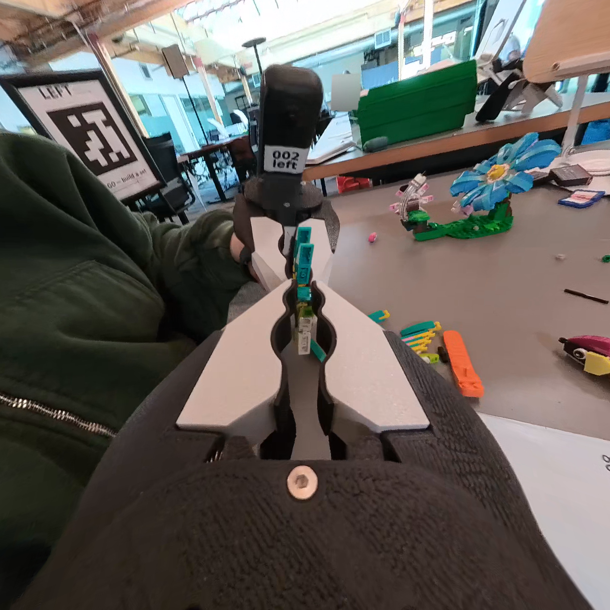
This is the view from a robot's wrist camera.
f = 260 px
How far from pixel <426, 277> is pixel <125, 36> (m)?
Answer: About 7.334 metres.
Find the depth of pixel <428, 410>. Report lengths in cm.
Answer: About 6.8 centimetres.
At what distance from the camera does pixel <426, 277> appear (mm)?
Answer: About 335 millimetres.
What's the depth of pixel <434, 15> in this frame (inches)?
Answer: About 184.8 inches.
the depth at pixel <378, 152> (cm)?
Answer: About 64.7 centimetres.
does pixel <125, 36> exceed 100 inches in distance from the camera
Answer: Yes.
